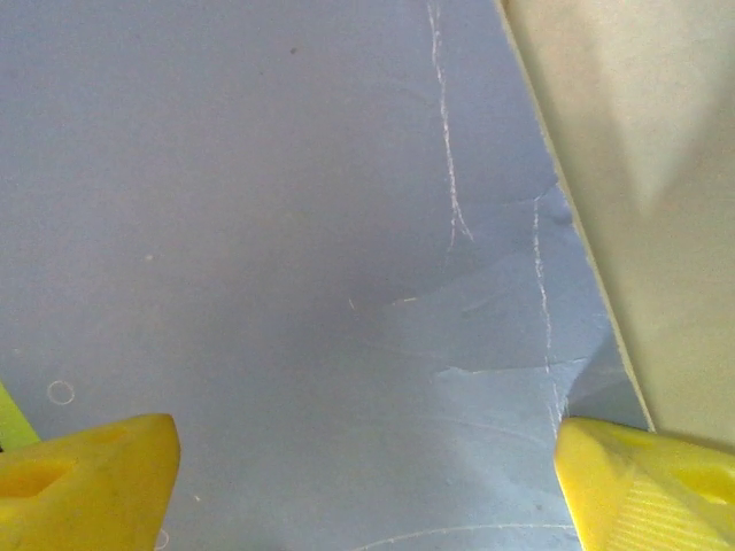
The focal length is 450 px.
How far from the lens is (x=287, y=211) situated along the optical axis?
0.101m

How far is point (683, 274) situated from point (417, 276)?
0.048 metres

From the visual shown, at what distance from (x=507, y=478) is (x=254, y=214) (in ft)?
0.282

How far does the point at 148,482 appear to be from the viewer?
3.25 inches

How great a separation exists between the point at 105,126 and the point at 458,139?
0.082m

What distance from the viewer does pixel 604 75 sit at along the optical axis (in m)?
0.065

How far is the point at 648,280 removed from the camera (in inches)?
2.86

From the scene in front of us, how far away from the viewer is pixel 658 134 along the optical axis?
0.064 meters

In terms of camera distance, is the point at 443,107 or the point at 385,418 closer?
the point at 443,107

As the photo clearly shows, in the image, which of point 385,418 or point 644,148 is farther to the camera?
point 385,418

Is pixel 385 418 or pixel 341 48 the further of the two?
pixel 385 418

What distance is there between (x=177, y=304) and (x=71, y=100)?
0.177 feet

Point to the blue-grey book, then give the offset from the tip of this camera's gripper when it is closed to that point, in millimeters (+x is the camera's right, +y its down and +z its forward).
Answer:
(287, 229), offset (-19, -44, 9)

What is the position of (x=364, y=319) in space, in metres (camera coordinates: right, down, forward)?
(0.000, 0.011, 0.105)

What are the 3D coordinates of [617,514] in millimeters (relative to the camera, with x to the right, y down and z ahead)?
(43, 41, 75)

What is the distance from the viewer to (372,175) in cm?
9.3

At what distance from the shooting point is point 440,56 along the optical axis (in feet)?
0.256

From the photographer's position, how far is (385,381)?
10.9cm
